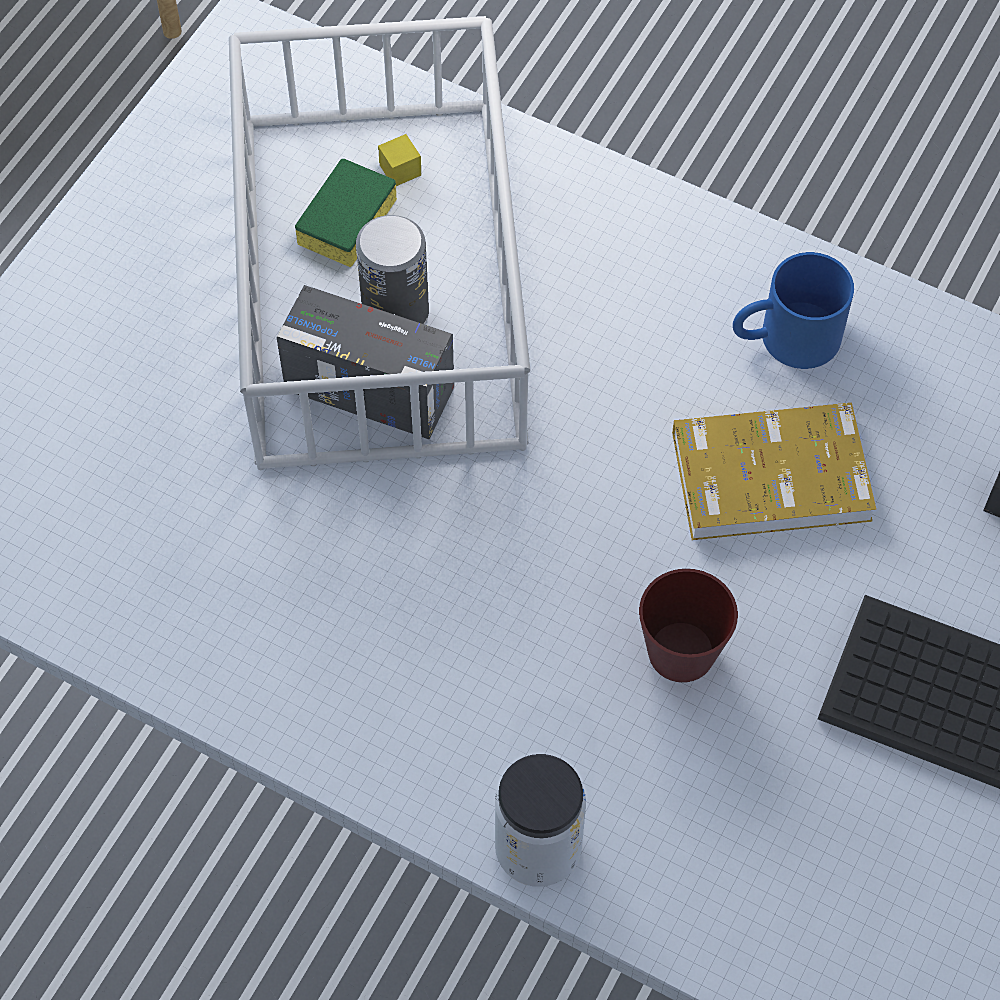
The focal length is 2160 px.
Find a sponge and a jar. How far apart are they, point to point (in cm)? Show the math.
Sponge: pixel (344, 210), depth ~ 216.3 cm
Jar: pixel (539, 820), depth ~ 174.6 cm
Difference in the image plane ~ 58.1 cm
Depth difference = 216.3 - 174.6 = 41.7 cm
Straight-line distance = sqrt(difference in the image plane**2 + depth difference**2) = sqrt(58.1**2 + 41.7**2) = 71.5 cm
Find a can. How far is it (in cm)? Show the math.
Position in the image: (393, 267)
Opposite edges: (389, 215), (394, 314)
Apparent span = sqrt((394 - 389)**2 + (314 - 215)**2) = 99 px
Real span ~ 9.6 cm
Depth = focal length * real span / apparent span = 2160 * 9.6 / 99 = 209.5 cm
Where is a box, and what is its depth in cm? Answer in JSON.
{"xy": [365, 350], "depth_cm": 200.7}
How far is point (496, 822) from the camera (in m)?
1.791
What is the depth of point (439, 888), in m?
2.598
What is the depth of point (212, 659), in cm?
195.8
